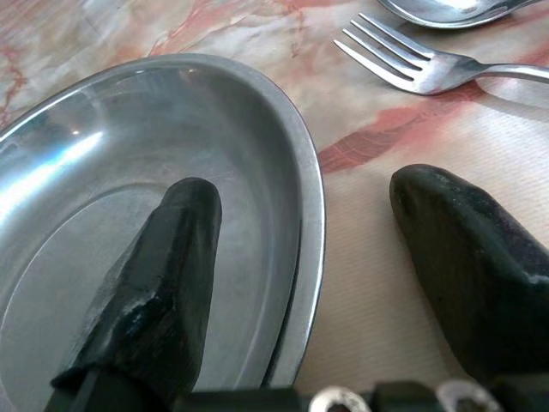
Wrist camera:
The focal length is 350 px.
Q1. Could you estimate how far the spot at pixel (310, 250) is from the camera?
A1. 0.078 metres.

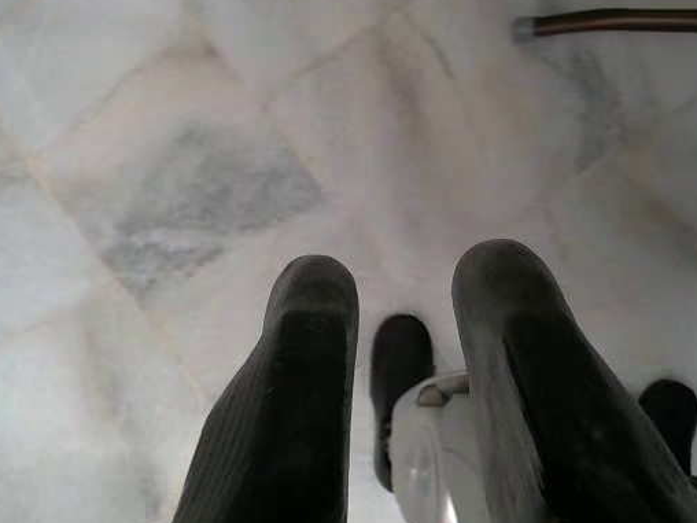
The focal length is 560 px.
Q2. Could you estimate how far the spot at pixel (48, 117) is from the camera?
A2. 0.655 metres.

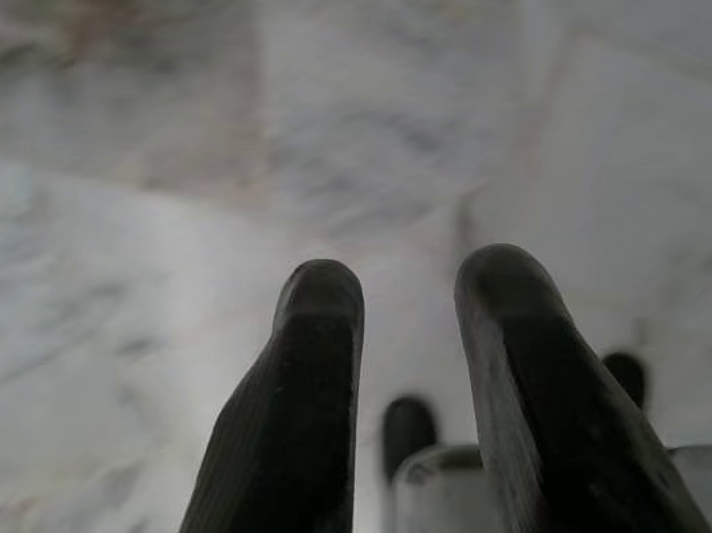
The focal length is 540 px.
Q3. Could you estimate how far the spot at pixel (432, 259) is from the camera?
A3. 0.627 metres.

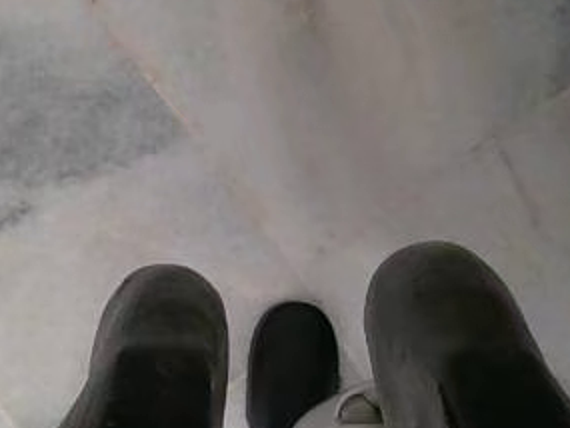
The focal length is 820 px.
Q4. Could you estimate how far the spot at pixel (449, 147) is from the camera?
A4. 0.663 metres.

